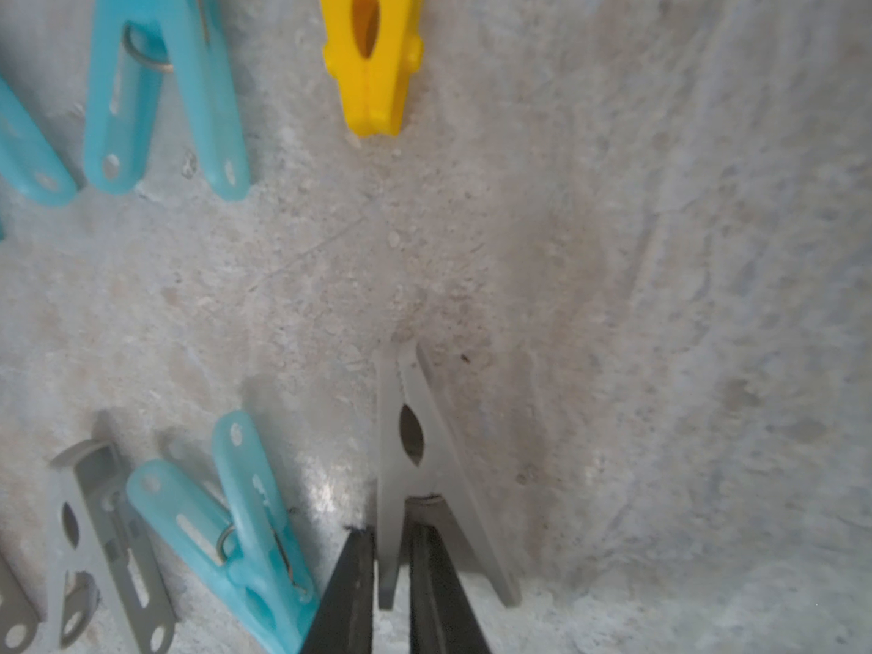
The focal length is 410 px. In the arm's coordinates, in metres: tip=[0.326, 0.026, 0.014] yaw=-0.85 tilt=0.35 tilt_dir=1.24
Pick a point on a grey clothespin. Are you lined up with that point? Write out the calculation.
Grey clothespin: pixel (413, 429)
Spot straight below the gripper: (394, 543)
Offset right in the picture: about 0.004 m
Offset up in the picture: about 0.029 m
Picture right, in the arm's axes = (cos(yaw), sin(yaw)) = (cos(-0.85), sin(-0.85)) = (0.660, -0.751)
Picture up, in the arm's axes = (-sin(yaw), cos(yaw)) = (0.751, 0.660)
Move = offset right * picture right + offset up * picture up = 0.004 * (0.660, -0.751) + 0.029 * (0.751, 0.660) = (0.024, 0.016) m
Goal = tip + move = (0.326, 0.026) + (0.024, 0.016) = (0.350, 0.042) m
Length of the move = sqrt(0.024^2 + 0.016^2) = 0.029 m
Lined up (within 0.02 m)? 0.029 >= 0.02, so no
